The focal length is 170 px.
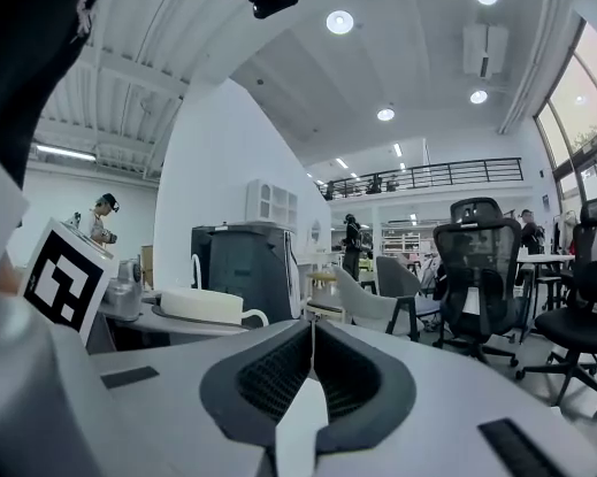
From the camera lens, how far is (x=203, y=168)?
1.331 m

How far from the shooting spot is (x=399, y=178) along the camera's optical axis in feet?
17.431

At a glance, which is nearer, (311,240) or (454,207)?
(454,207)

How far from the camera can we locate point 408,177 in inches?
199.77

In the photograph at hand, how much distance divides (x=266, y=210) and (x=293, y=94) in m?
4.719

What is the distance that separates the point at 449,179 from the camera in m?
4.126

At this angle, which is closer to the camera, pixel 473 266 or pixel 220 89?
pixel 473 266

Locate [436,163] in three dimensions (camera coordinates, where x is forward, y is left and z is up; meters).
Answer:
(4.378, -4.391, 2.420)

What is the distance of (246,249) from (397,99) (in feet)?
20.754

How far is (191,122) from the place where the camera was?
3.968ft

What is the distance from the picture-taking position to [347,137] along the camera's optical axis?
19.674 feet

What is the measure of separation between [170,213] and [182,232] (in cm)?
16.5

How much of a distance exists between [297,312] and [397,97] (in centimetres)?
642.4

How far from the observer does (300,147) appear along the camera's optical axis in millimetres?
7000

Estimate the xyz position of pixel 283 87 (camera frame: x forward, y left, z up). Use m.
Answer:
(4.446, 0.541, 4.691)

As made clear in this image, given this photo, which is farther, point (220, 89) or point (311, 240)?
point (311, 240)

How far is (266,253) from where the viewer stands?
3.892ft
